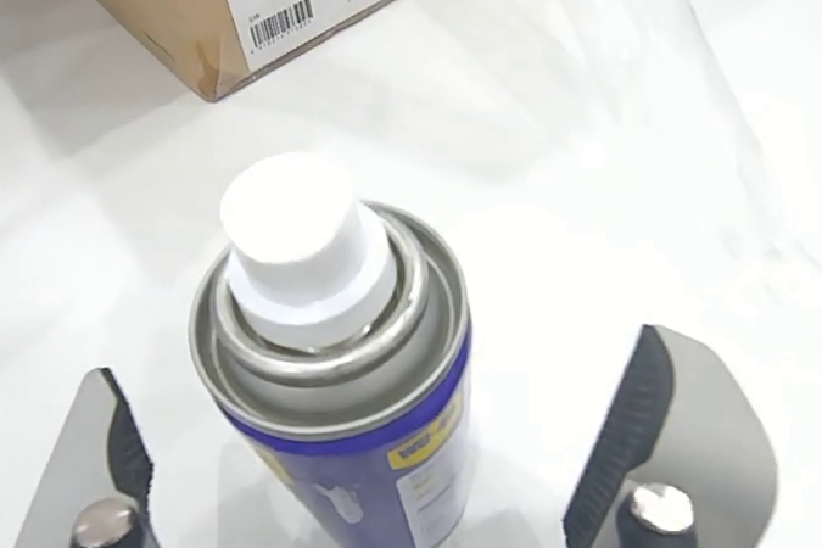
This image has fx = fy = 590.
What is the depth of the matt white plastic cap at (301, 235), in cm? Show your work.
Physical size: about 2.8 cm
Edges: (281, 155), (330, 346)
Size in the image = sqrt((330 - 281)^2 + (346 - 155)^2) = 197 px
Depth = focal length * physical size / size in the image = 590 * 2.8 / 197 = 8.4 cm
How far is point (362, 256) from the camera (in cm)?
8.5
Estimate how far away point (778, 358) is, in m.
0.18
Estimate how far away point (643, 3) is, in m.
0.18
